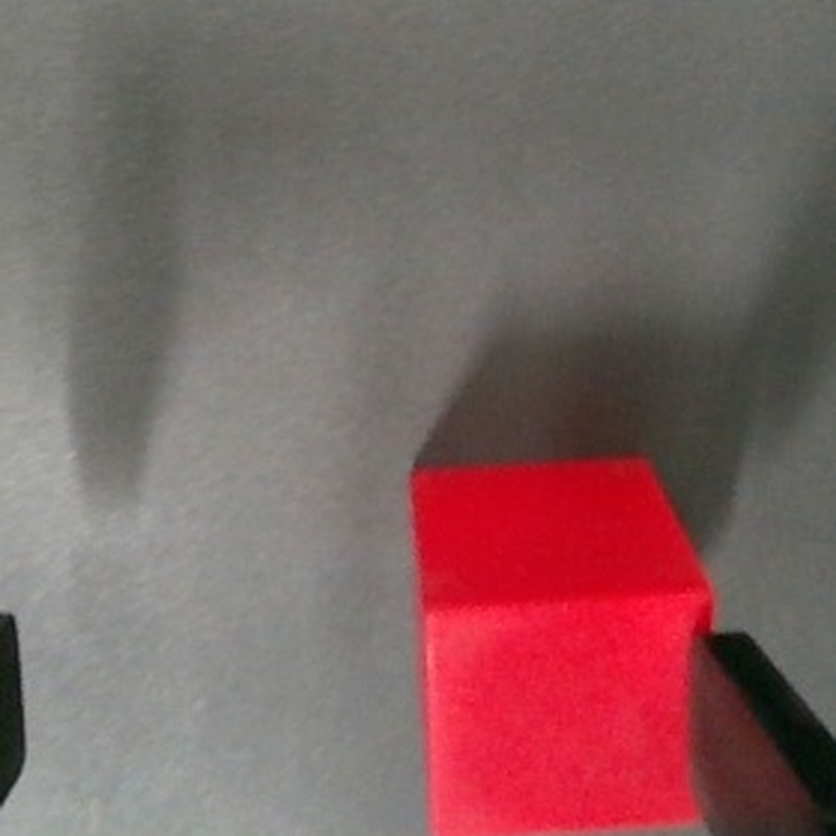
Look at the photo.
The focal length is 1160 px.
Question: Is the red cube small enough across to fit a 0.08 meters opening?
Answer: yep

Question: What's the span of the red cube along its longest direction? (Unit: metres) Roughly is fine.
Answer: around 0.05 meters

